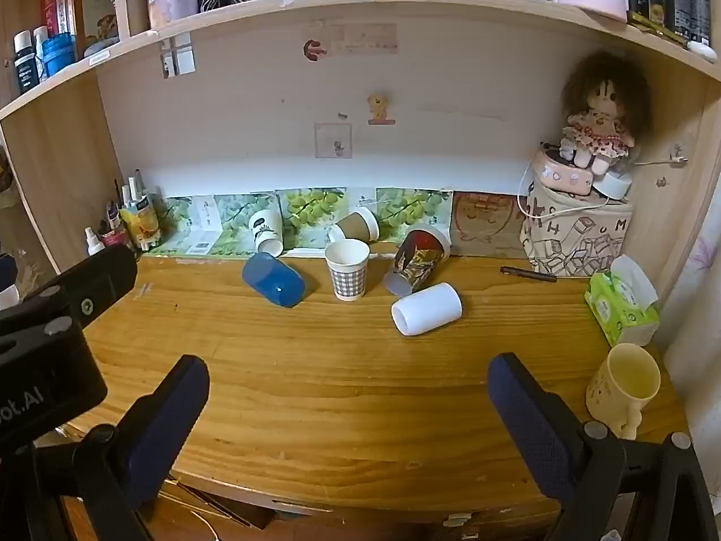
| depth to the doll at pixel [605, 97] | 0.41 m |
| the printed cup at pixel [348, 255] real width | 0.06 m |
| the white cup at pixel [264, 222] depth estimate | 0.67 m |
